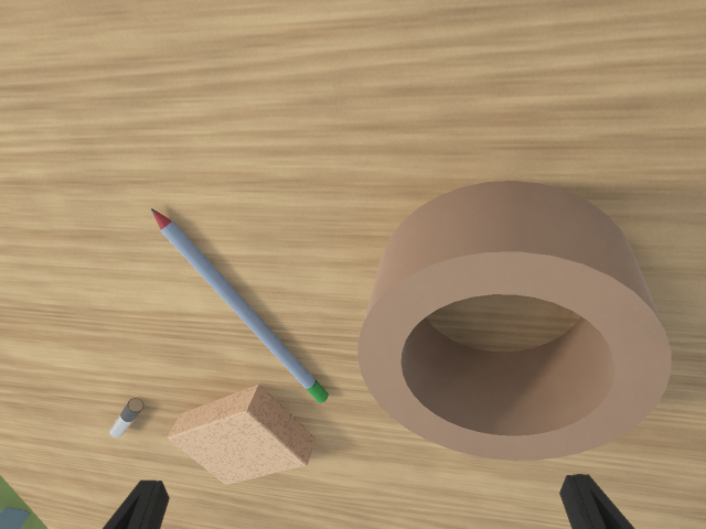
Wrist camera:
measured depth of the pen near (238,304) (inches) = 10
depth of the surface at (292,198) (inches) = 9
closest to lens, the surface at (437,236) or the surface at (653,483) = surface at (437,236)
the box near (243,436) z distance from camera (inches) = 12
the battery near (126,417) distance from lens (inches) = 13
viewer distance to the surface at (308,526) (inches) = 16
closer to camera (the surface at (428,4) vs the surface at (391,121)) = surface at (428,4)
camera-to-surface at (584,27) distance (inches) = 6
